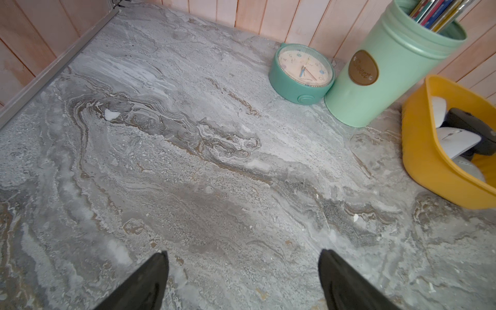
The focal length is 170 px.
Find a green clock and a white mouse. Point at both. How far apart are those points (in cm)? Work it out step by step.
Green clock: pixel (302, 78), depth ≈ 31.8 cm
White mouse: pixel (438, 101), depth ≈ 33.5 cm
Gap across the image ≈ 27.0 cm
Depth gap = 33.5 - 31.8 = 1.7 cm
Distance = sqrt(gap across the image^2 + depth gap^2) = sqrt(27.0^2 + 1.7^2) = 27.1 cm
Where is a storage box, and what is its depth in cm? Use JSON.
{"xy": [429, 166], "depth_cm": 27.0}
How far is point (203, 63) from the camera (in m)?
0.33
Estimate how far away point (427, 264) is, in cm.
23.9
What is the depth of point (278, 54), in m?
0.33
